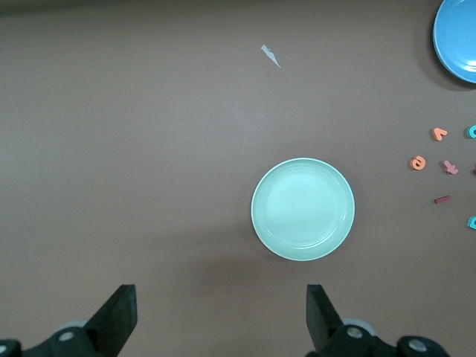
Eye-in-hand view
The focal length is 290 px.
The approach-axis offset between the TCP and the green plate located at 303,209 is 40 centimeters.
Measured left/right from the fingertips, the green plate located at 303,209 sits 13 centimeters to the right.
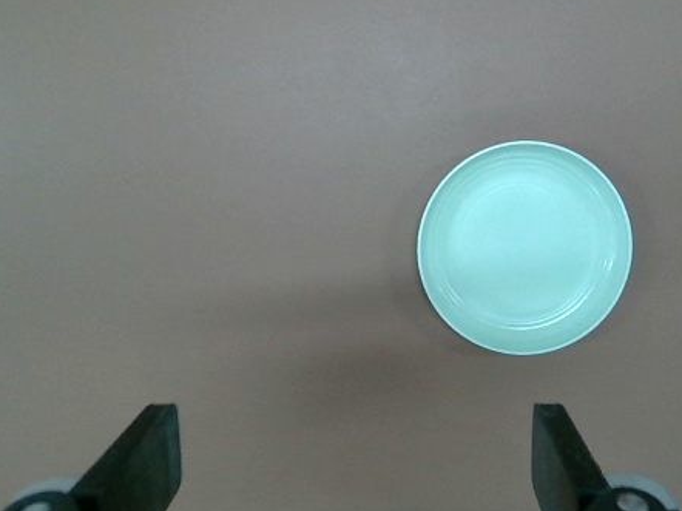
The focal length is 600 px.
The approach-axis offset between the TCP and the green plate located at 525,247 is 40 centimeters.
Measured left/right from the fingertips, the green plate located at 525,247 sits 13 centimeters to the right.
